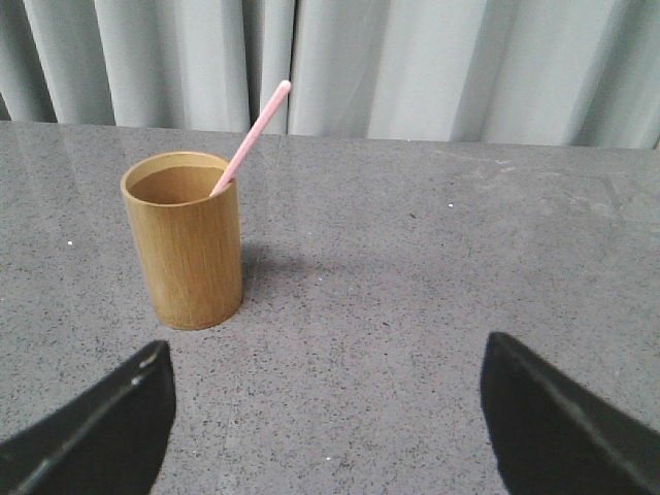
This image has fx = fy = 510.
Q1. What's the range from the camera to the bamboo holder seen at (x=187, y=231) (inches)? Just the number.
A1. 14.3

Q2. Does the bamboo holder seen at (x=187, y=231) lie on the left-hand or right-hand side of the gripper?
A2. left

